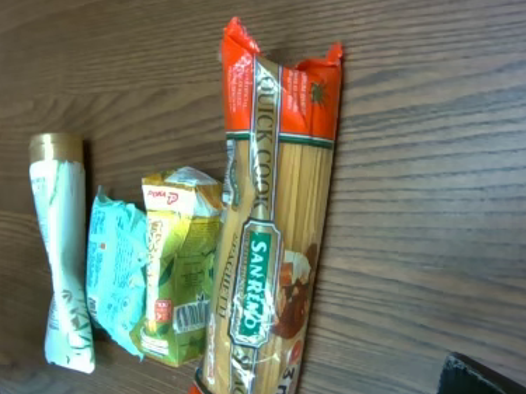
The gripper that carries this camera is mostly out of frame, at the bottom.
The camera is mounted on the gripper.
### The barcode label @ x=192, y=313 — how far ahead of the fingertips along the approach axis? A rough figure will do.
20cm

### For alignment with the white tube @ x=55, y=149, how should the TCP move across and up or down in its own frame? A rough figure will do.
left: 14cm / down: 5cm

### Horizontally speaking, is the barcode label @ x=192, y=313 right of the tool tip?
nope

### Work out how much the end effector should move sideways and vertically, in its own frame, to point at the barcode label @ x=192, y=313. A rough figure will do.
left: 2cm / down: 13cm

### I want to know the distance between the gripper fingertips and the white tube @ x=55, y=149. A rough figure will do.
35cm

